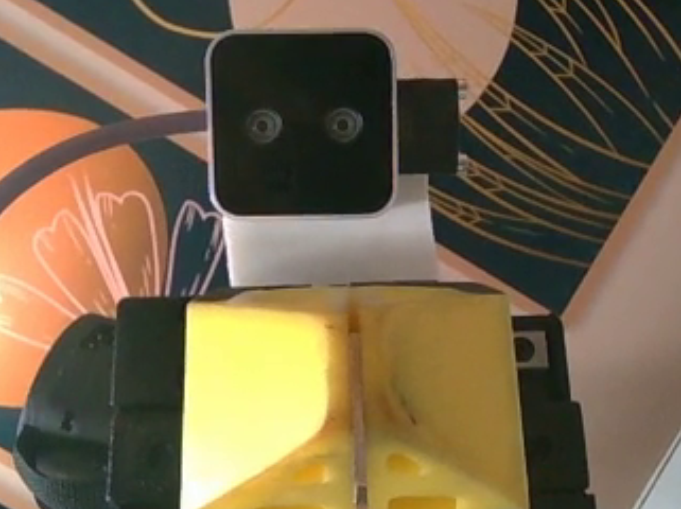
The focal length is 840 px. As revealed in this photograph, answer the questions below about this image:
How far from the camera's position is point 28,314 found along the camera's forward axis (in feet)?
2.403

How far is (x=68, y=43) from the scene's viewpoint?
0.730 m

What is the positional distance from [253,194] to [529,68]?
59.6 cm

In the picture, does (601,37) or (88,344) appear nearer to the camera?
(88,344)

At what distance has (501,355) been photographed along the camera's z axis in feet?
0.400

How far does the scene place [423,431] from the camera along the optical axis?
106 millimetres

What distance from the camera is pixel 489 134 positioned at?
73.6 cm

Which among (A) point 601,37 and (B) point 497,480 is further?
(A) point 601,37

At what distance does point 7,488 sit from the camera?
732mm

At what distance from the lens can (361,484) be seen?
0.109 m

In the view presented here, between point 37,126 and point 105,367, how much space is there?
1.750ft

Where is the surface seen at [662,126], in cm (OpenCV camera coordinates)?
(28.6, -11.4, 73.5)

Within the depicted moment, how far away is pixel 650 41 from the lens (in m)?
0.735

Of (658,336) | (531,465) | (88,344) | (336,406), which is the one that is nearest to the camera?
(336,406)

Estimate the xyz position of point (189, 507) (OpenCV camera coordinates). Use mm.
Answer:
(-21, 36, 118)

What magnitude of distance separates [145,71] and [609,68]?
406 millimetres

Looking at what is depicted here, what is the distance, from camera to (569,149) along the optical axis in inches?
28.95

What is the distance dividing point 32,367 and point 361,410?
0.690 meters

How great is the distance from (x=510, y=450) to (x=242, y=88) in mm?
105

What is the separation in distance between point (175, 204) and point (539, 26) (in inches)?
13.97

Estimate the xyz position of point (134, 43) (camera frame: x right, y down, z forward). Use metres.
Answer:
(-0.177, -0.182, 0.731)

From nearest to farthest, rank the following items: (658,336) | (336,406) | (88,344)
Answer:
(336,406)
(88,344)
(658,336)

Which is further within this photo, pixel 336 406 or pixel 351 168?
pixel 351 168
